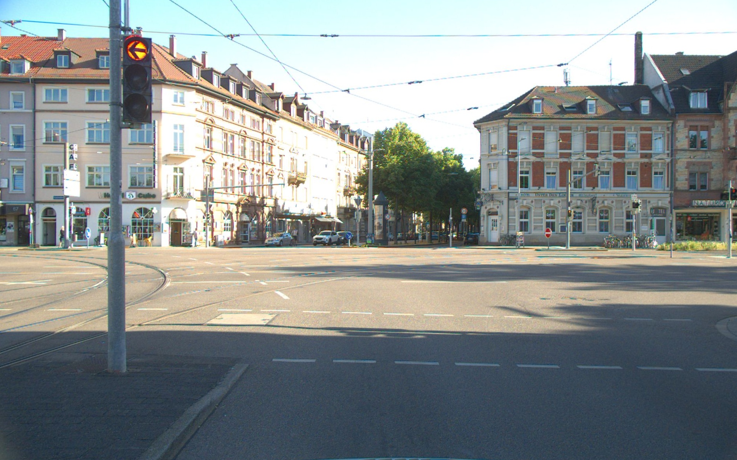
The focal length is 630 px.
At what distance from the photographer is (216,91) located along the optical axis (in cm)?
6205

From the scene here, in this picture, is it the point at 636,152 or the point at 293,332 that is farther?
the point at 636,152

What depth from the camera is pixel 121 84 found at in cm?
614

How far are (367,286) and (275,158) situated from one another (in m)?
63.1

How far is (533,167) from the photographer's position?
57.8 metres

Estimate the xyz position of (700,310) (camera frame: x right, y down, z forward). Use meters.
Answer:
(6.29, 1.45, 11.84)

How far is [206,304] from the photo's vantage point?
37.7ft

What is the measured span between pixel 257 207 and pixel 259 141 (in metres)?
7.33

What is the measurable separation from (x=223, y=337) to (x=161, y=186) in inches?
2055

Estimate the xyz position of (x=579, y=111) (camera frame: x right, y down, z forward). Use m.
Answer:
(19.68, -10.52, 58.29)

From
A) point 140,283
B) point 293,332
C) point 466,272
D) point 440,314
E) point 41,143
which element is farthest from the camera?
point 41,143

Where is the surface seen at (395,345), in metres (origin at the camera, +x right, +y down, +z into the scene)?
(0.34, 1.40, 7.94)

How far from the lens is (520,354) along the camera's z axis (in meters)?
7.57

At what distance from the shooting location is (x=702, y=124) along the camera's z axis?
57851 mm

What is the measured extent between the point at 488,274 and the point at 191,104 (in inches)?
1817

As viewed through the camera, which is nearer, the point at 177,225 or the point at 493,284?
the point at 493,284

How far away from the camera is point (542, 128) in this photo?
5772cm

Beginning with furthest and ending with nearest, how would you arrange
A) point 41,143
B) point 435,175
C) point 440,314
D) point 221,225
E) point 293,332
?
point 435,175 → point 221,225 → point 41,143 → point 440,314 → point 293,332

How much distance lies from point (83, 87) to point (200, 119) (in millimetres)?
10426

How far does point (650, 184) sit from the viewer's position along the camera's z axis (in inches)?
2276

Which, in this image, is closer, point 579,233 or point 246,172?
point 579,233

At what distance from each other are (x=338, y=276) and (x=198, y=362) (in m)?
11.4

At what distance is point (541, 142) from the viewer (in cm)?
5774
